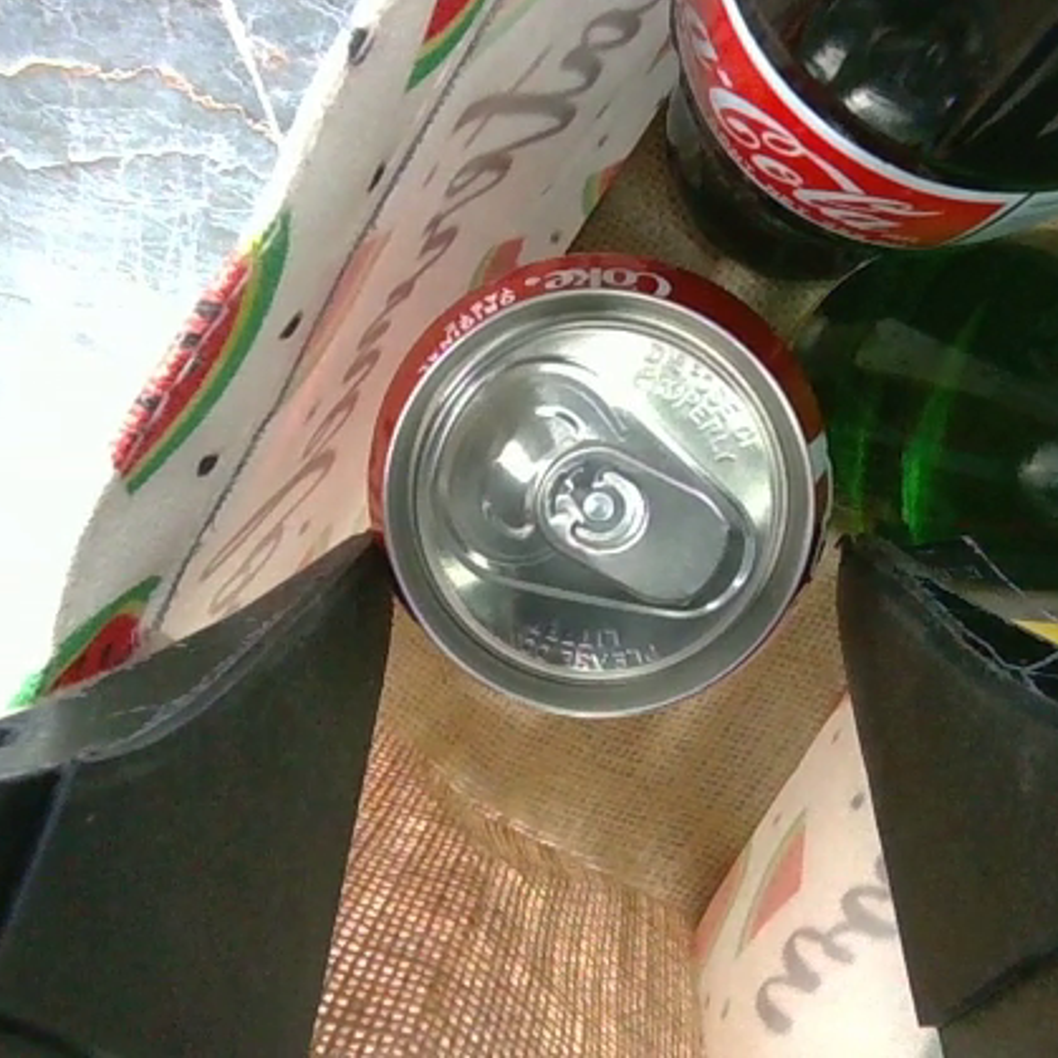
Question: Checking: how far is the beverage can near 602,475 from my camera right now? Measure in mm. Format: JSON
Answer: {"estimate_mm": 125}

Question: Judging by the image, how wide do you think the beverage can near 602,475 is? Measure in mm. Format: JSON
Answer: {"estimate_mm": 59}

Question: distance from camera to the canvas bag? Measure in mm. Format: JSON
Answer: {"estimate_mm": 234}

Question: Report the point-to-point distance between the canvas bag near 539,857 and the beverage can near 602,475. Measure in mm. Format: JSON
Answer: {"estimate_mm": 144}

